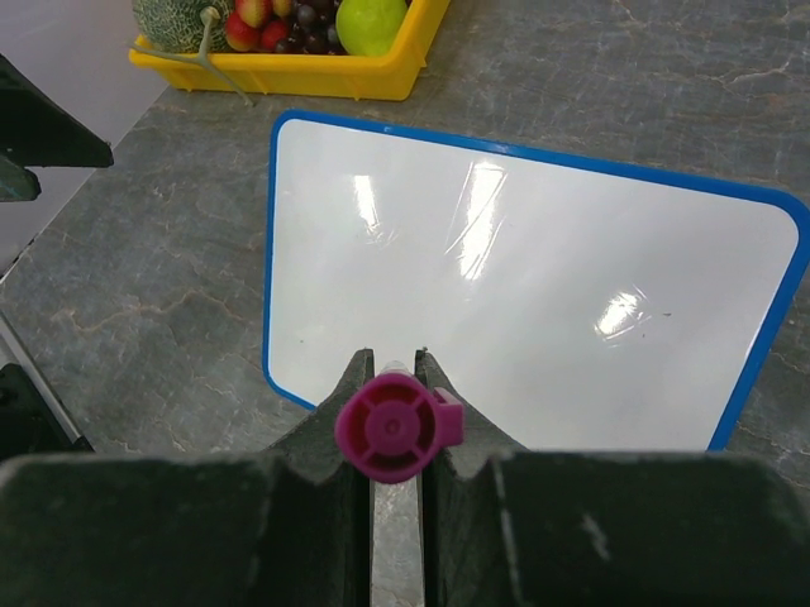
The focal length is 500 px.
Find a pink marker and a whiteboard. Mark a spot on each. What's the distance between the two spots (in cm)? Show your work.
Pink marker: at (392, 429), depth ≈ 7.9 cm
Whiteboard: at (600, 302), depth ≈ 24.5 cm
Gap across the image ≈ 10.2 cm
Depth gap = 24.5 - 7.9 = 16.6 cm
Total distance = sqrt(gap across the image^2 + depth gap^2) = sqrt(10.2^2 + 16.6^2) = 19.5 cm
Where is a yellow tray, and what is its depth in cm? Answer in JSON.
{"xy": [386, 76], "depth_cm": 45.5}
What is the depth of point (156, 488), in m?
0.033
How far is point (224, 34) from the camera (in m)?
0.548
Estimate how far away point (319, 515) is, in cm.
4.8
